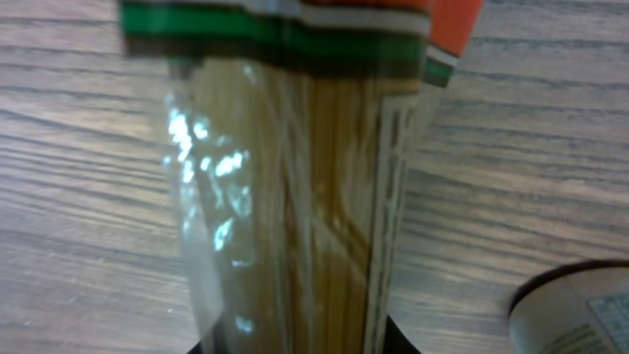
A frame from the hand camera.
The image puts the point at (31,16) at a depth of 9.6 cm.
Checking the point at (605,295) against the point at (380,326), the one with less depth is the point at (380,326).
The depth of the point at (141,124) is 11.2 cm.
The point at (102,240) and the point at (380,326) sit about 14.2 cm from each other.
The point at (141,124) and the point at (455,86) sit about 10.4 cm from each other.
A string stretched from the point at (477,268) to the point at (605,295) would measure 4.0 cm.
